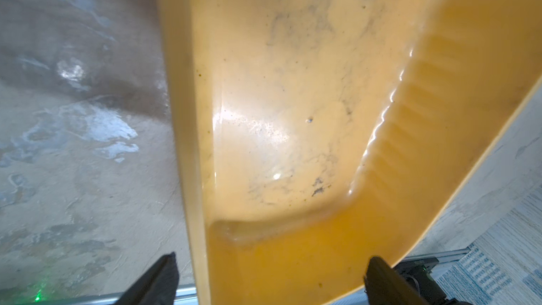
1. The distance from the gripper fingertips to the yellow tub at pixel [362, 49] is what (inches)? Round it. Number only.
5
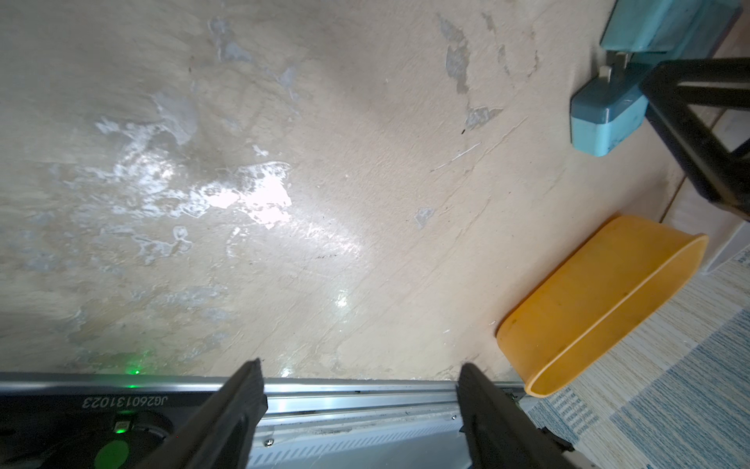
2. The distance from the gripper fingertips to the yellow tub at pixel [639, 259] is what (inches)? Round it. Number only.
13
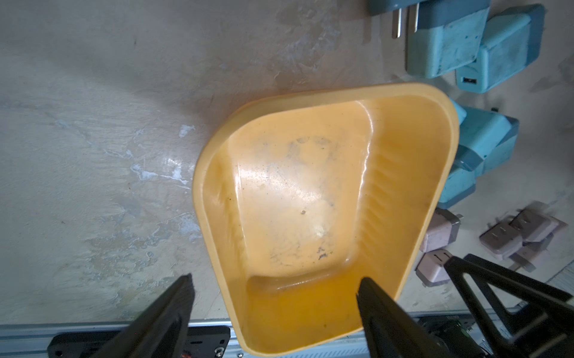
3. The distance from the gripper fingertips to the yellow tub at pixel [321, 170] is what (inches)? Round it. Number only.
5
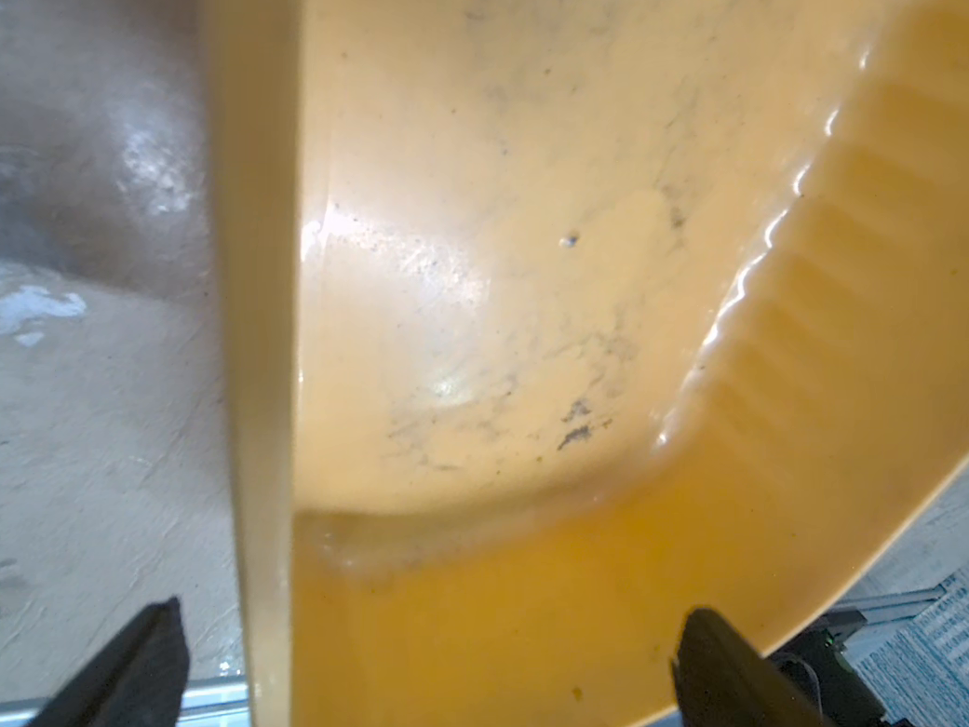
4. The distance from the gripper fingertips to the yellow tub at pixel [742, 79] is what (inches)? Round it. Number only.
5
